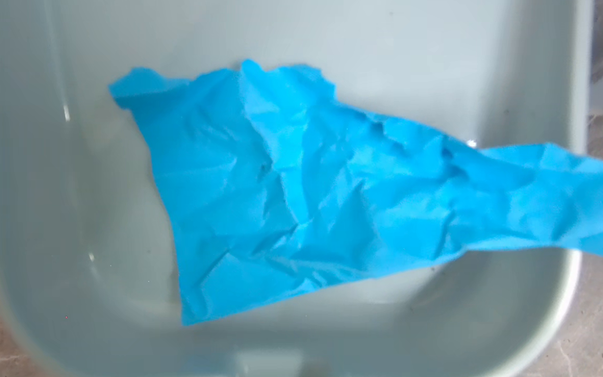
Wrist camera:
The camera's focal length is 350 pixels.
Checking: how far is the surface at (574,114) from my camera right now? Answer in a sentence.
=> The surface at (574,114) has a depth from the camera of 8.0 cm.
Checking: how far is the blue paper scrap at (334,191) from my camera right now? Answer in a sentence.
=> The blue paper scrap at (334,191) has a depth from the camera of 8.5 cm.
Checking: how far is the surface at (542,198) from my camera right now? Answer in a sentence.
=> The surface at (542,198) has a depth from the camera of 7.7 cm.
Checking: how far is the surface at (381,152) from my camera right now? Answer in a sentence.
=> The surface at (381,152) has a depth from the camera of 8.5 cm.
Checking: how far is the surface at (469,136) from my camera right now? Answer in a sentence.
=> The surface at (469,136) has a depth from the camera of 9.2 cm.
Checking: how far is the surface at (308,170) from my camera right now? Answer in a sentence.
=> The surface at (308,170) has a depth from the camera of 8.6 cm.
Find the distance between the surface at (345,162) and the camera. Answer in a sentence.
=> The camera's distance to the surface at (345,162) comes out to 8.5 cm.
